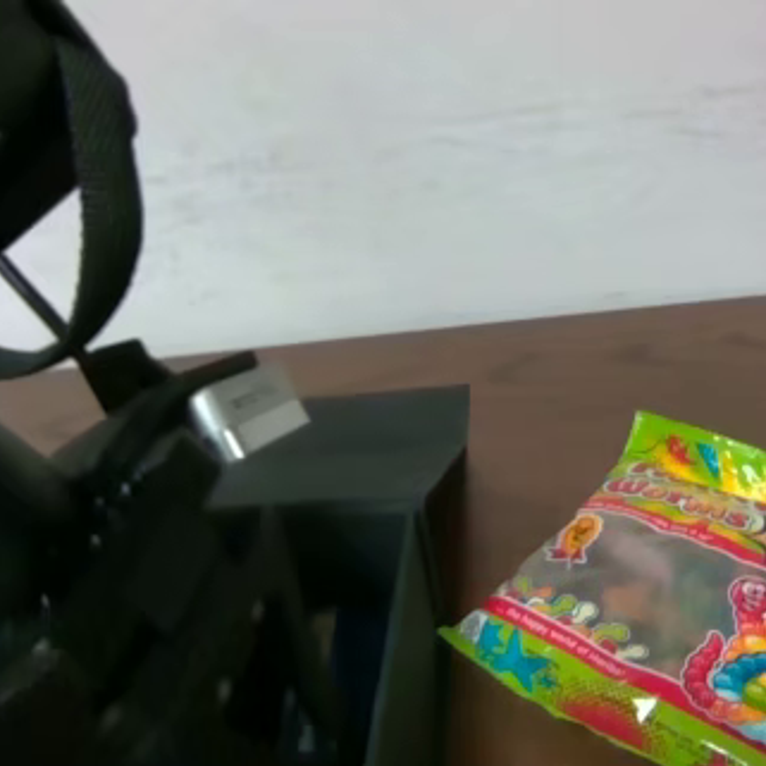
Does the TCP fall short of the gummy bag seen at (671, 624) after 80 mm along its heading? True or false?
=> True.
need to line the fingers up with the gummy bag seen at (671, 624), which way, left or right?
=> Right.
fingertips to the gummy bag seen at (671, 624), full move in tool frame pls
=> Right: 84 mm, then down: 116 mm, then forward: 161 mm.
